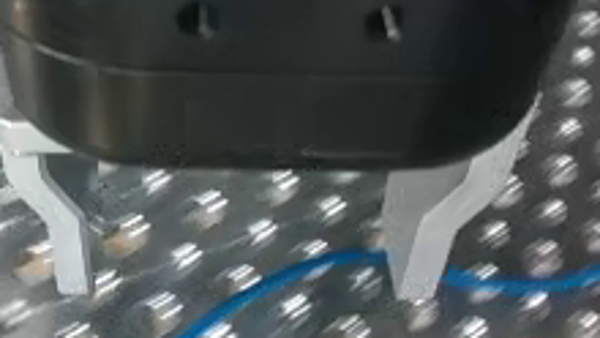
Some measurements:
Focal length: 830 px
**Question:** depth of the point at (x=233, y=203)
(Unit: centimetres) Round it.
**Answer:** 20 centimetres

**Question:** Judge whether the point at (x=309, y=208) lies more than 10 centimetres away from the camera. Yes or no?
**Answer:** yes

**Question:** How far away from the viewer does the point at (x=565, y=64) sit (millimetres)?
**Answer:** 249 millimetres

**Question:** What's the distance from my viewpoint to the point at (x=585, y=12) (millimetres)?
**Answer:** 261 millimetres

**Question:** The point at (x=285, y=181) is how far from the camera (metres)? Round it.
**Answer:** 0.20 metres

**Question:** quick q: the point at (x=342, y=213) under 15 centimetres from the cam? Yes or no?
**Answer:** no

